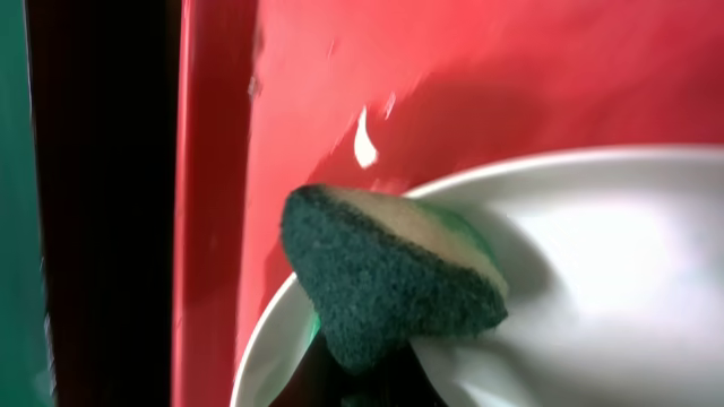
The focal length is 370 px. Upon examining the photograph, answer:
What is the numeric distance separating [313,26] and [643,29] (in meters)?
0.077

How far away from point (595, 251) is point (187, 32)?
0.114 meters

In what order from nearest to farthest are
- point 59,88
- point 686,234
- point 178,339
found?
point 686,234 → point 59,88 → point 178,339

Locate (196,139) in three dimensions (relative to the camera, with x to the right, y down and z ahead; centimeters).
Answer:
(-4.9, -1.9, 10.5)

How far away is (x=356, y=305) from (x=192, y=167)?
0.225 feet

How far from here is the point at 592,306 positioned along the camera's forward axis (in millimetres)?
80

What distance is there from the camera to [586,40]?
0.253 feet

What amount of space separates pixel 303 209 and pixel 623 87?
0.071 metres

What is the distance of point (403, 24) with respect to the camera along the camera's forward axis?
0.301ft

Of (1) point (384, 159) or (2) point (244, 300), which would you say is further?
(2) point (244, 300)

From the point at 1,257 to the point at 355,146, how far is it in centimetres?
19.6

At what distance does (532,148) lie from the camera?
84 millimetres

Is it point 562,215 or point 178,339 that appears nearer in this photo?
point 562,215

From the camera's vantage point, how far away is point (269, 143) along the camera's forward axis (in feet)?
0.367

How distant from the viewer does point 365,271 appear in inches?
2.64

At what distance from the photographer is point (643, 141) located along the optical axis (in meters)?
0.076

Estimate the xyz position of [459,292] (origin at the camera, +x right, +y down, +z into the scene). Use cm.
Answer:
(1.8, 1.6, 6.9)

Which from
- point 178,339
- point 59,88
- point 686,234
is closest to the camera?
point 686,234

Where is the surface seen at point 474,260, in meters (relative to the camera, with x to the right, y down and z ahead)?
(0.022, 0.011, 0.074)

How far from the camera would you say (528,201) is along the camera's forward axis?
78mm

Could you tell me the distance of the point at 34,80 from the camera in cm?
8.6

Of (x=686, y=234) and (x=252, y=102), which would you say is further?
(x=252, y=102)

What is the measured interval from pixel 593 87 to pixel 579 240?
1.29 inches
